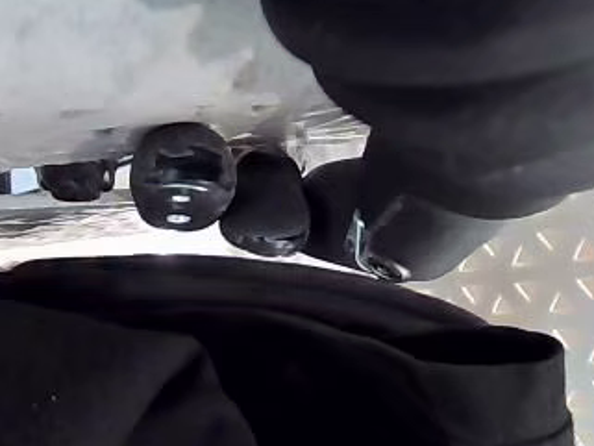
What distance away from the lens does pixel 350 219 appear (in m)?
0.12

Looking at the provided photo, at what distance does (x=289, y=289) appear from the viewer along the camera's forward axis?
5.09 inches

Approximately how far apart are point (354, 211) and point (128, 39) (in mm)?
65

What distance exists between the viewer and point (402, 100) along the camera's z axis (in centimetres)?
7.8

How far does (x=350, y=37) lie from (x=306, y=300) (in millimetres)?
75

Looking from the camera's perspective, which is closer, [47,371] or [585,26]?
[585,26]

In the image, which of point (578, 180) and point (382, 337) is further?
point (382, 337)

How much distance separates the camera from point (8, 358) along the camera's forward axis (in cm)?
9.1

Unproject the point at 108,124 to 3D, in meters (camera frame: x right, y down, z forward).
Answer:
(-0.030, -0.016, 0.086)

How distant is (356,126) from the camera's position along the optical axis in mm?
128

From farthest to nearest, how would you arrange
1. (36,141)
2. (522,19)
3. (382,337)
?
(382,337) > (36,141) > (522,19)

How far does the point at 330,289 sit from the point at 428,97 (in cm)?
6.5

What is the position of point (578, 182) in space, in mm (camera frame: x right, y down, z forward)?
(41, -6, 92)

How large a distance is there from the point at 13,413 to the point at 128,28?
62 mm

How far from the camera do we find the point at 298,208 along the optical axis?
0.12 m

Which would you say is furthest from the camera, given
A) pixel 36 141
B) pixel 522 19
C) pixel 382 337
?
pixel 382 337

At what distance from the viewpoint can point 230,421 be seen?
101 mm

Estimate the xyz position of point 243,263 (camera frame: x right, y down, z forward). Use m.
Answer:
(-0.013, 0.010, 0.133)

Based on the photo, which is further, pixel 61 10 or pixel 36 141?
pixel 36 141

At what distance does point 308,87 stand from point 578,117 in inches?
1.65

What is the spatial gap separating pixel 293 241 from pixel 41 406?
0.06 meters

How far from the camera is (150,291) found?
0.12 m

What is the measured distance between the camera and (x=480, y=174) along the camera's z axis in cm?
8.7
